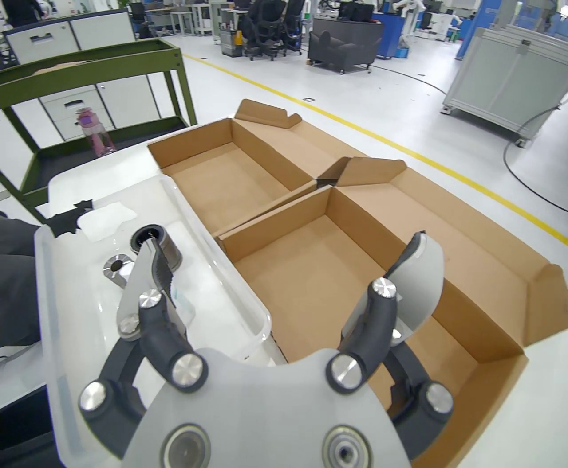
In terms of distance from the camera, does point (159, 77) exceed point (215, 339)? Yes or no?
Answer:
yes
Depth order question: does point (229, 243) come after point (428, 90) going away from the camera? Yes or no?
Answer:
no
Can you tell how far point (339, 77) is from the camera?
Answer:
9.8 ft
